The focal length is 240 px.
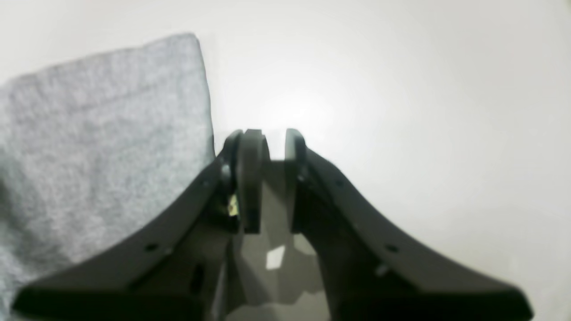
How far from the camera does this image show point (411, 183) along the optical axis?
0.121 metres

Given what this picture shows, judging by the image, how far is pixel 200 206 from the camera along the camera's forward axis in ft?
0.237

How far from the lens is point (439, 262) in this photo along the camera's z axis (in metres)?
0.053

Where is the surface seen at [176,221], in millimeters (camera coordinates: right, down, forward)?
(-29, 17, 66)

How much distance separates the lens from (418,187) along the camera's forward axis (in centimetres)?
12.1

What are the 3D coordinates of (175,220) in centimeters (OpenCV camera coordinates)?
(-3.0, 1.6, 6.7)

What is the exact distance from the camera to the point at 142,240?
2.34 inches

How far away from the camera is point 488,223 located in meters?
0.120

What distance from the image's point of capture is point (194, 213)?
0.069 meters

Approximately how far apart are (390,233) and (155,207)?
117 millimetres

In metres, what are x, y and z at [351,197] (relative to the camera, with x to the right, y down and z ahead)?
(0.020, 0.011, 0.074)

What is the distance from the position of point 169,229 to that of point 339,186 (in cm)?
5.1

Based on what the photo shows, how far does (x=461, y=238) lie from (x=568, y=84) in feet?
0.293

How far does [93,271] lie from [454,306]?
0.066m

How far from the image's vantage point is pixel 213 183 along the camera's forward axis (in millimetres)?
83

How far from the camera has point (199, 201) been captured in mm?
74

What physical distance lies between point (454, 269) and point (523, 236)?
108mm
